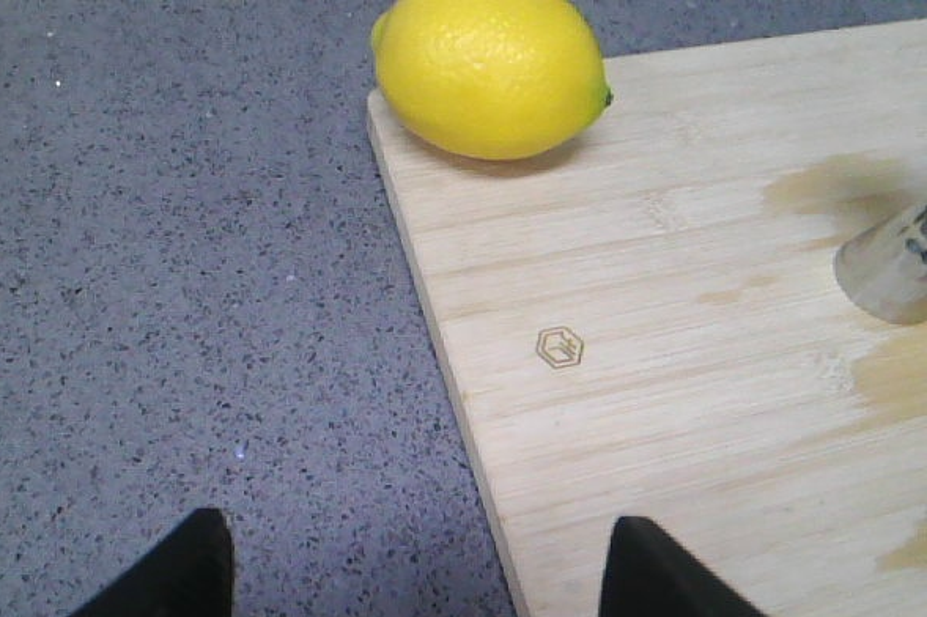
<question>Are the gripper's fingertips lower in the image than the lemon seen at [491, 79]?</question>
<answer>Yes.</answer>
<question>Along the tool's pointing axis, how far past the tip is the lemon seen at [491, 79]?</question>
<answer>Around 18.2 cm to go.</answer>
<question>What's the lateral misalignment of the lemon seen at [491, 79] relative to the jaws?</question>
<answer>I'd say 2.6 cm to the right.</answer>
